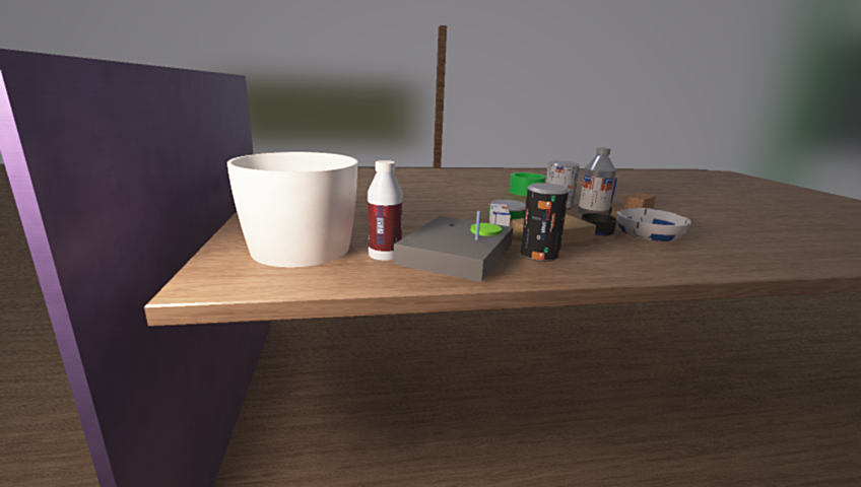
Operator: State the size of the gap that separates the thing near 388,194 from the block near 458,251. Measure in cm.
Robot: 0.6
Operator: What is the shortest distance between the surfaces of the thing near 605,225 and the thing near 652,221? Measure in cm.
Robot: 0.8
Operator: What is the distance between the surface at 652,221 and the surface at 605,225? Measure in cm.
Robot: 16.2
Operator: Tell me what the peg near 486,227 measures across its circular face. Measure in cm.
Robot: 5.3
